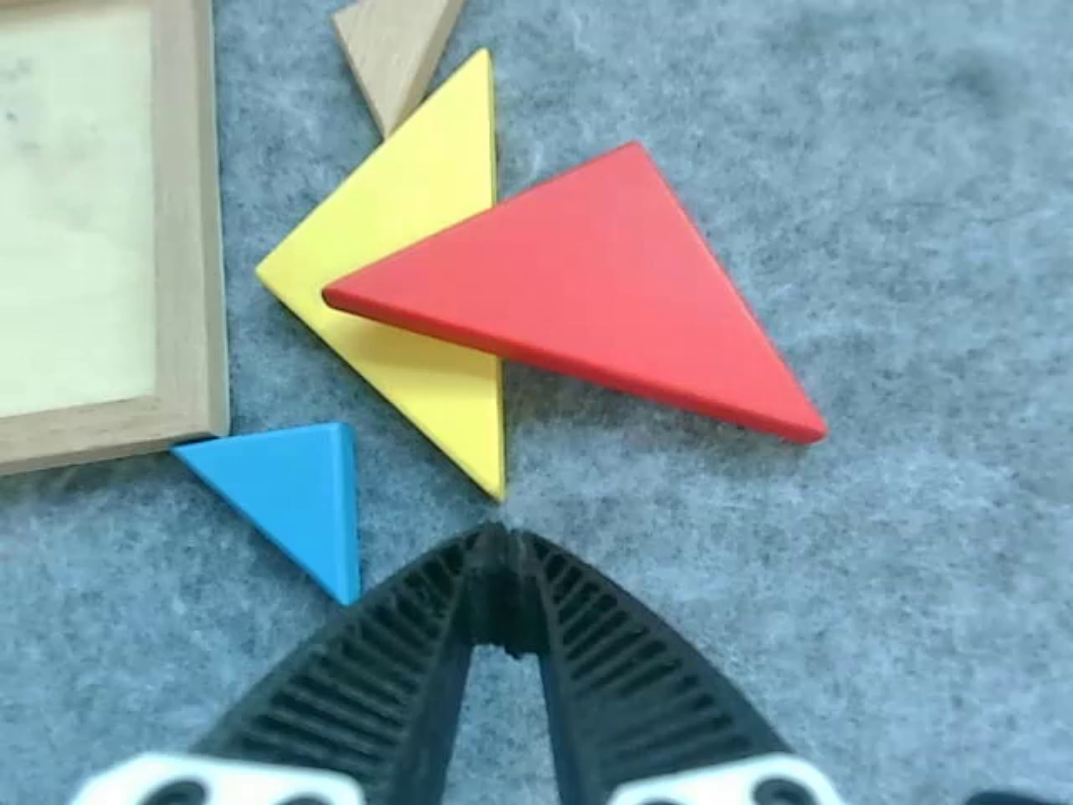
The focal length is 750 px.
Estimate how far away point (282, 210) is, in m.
0.160
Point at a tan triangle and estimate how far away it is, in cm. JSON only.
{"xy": [393, 41], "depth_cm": 15.9}
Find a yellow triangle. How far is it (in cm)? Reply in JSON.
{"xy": [426, 180], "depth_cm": 15.0}
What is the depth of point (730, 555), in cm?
13.8
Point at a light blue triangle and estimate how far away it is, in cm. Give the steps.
Location: (289, 478)
Endpoints: (259, 528), (350, 427)
Apparent size = sqrt((350 - 259)^2 + (528 - 427)^2) = 136 px
Physical size ≈ 2.4 cm
Depth = focal length * physical size / apparent size = 750 * 2.4 / 136 = 13.2 cm
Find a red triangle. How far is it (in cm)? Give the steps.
Location: (587, 277)
Endpoints: (570, 374), (636, 145)
Apparent size = sqrt((636 - 570)^2 + (374 - 145)^2) = 238 px
Physical size ≈ 4.6 cm
Depth = focal length * physical size / apparent size = 750 * 4.6 / 238 = 14.5 cm
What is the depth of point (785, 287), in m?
0.147
